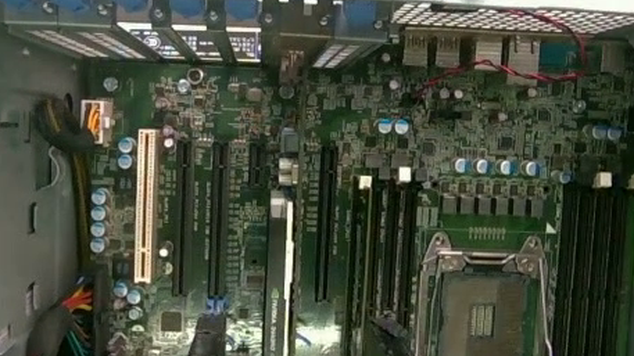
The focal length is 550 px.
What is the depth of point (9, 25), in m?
0.21
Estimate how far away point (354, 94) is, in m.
0.31
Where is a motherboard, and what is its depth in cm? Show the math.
Pixel: (321, 202)
Opposite edges: (110, 271), (564, 245)
Apparent span = sqrt((564 - 110)**2 + (271 - 245)**2) = 455 px
True span ~ 26.6 cm
Depth = focal length * true span / apparent span = 550 * 26.6 / 455 = 32.2 cm
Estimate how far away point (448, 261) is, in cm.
31.7
